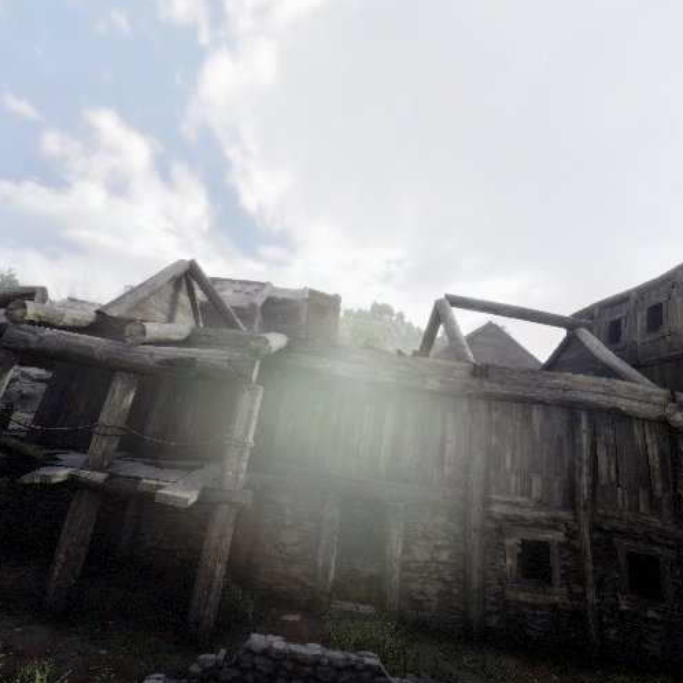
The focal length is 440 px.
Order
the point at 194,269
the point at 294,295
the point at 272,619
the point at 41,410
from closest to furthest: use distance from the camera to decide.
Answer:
1. the point at 272,619
2. the point at 41,410
3. the point at 194,269
4. the point at 294,295

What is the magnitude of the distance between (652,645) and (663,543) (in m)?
2.05

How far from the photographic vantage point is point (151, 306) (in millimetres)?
13706

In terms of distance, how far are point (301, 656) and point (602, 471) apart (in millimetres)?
7632

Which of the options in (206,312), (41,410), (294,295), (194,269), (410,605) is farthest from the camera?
(294,295)

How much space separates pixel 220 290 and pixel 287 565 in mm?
20725

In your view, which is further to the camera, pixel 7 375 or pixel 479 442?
pixel 479 442

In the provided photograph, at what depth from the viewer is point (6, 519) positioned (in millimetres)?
9215

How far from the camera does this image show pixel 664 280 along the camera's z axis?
14.6m

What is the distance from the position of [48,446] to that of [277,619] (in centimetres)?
581

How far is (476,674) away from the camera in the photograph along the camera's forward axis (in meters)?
7.53

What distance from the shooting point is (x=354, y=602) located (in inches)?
371

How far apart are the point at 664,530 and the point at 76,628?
37.5 ft

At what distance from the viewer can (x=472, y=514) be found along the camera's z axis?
30.6 ft

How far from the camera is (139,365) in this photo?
7.85 metres

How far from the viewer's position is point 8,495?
30.6ft

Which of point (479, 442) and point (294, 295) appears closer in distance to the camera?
point (479, 442)

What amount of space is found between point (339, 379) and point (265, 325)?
17.4 metres

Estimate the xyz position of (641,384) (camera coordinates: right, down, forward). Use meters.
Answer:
(7.08, 1.03, 10.19)

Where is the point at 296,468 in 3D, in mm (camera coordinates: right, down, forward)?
(-978, 2795, 9632)

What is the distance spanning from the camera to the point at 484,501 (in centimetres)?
951

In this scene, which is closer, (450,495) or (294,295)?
(450,495)

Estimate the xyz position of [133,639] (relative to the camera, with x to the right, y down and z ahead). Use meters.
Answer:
(-3.19, 4.58, 6.75)
